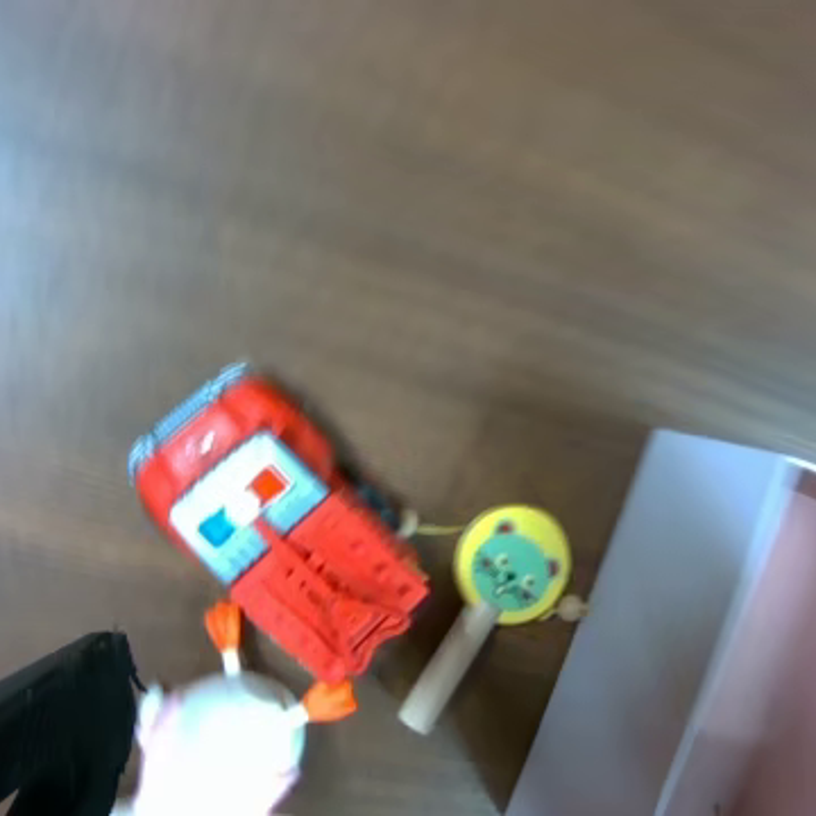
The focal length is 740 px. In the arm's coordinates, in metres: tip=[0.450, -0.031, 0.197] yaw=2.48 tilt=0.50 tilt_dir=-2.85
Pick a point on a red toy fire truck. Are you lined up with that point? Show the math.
Red toy fire truck: pixel (255, 497)
Spot straight below the gripper: (351, 489)
Error right in the image ≈ -0.029 m
Error up in the image ≈ 0.000 m
Image right, in the arm's axes = (cos(yaw), sin(yaw)) = (cos(2.48), sin(2.48)) = (-0.789, 0.614)
Image up, in the arm's axes = (-sin(yaw), cos(yaw)) = (-0.614, -0.789)
Move = error right × image right + error up × image up = -0.029 × (-0.789, 0.614) + 0.000 × (-0.614, -0.789) = (0.023, -0.018) m
New position = tip + move = (0.450, -0.031) + (0.023, -0.018) = (0.473, -0.049) m
Length of the move = √(0.023² + (-0.018)²) = 0.029 m
Lined up (within 0.02 m)? 0.029 ≥ 0.02, so no
